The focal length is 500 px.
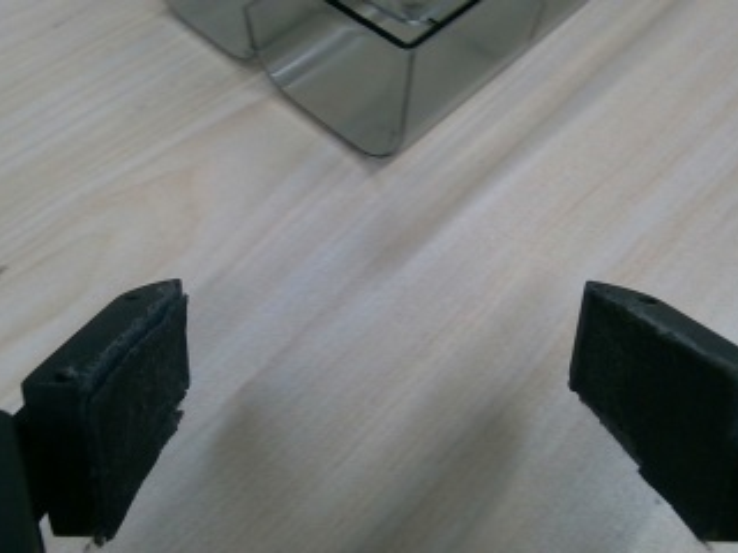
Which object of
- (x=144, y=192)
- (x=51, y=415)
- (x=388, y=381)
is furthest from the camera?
(x=144, y=192)

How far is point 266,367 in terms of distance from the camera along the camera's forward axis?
0.12 m

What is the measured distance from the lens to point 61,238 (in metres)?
0.14

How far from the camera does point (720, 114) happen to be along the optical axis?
0.16 metres

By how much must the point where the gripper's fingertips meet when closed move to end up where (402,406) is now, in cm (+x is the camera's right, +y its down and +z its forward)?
(0.5, 2.3, 0.4)

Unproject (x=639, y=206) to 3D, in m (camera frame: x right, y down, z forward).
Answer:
(0.076, -0.020, 0.146)

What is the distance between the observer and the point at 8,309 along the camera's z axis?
126mm

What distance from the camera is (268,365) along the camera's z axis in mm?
121

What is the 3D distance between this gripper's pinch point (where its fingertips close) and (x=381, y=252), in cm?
2.7

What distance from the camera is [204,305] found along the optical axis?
0.13 metres

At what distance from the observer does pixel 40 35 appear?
0.18 meters

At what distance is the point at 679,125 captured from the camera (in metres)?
0.16

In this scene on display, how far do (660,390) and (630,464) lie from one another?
45 mm

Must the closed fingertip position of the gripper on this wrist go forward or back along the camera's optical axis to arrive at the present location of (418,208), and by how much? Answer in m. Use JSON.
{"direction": "forward", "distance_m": 0.030}

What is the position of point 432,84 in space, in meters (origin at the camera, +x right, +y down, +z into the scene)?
(0.016, -0.050, 0.130)

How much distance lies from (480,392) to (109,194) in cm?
11.8

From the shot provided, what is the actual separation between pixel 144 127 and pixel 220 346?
0.268 feet

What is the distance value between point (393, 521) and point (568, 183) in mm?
104

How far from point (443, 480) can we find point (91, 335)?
78 millimetres

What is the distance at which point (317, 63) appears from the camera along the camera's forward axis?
0.14 metres

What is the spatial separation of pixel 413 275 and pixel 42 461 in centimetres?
9.3

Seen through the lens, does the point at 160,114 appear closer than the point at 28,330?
No

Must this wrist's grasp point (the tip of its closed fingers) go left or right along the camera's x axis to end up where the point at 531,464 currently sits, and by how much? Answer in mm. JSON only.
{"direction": "right", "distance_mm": 33}

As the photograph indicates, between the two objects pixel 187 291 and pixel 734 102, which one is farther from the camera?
pixel 734 102

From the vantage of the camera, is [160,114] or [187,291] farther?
[160,114]

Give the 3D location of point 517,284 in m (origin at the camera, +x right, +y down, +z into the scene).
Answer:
(0.038, 0.002, 0.133)

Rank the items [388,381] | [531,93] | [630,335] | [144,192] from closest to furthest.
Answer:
[630,335] → [388,381] → [144,192] → [531,93]
